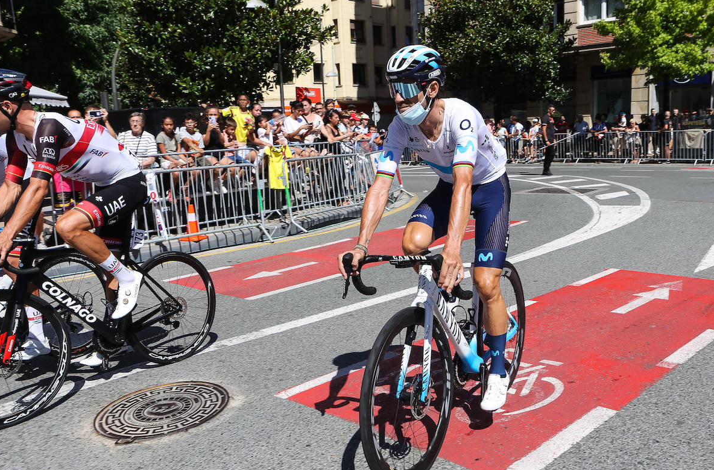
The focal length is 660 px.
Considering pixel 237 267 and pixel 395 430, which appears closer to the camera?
pixel 395 430

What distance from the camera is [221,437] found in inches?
146

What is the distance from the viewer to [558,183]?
678 inches

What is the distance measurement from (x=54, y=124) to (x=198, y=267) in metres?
1.53

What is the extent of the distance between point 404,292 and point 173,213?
4.77m

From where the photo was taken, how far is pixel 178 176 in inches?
398

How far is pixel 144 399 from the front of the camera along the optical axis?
4297 mm

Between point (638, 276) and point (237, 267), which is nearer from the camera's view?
point (638, 276)

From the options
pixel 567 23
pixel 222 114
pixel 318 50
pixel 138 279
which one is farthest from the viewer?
pixel 318 50

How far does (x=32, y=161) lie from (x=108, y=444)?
2.36 metres

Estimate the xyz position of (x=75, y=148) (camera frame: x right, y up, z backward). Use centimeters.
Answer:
(-188, 58, -451)

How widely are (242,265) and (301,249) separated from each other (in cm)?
126

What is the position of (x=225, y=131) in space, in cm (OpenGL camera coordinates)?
(-260, 206, -1333)

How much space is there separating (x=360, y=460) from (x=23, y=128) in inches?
120

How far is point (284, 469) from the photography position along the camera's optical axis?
332 centimetres

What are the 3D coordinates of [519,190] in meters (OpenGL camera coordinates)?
(3.89, 1.06, -15.79)

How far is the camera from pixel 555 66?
3430cm

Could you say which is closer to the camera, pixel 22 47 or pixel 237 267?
pixel 237 267

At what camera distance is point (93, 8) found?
3181cm

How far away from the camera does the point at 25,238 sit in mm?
4426

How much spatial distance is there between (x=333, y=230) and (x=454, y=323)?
26.8 feet

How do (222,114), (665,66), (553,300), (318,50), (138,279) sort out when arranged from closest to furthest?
(138,279)
(553,300)
(222,114)
(665,66)
(318,50)

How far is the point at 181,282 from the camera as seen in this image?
5202 mm
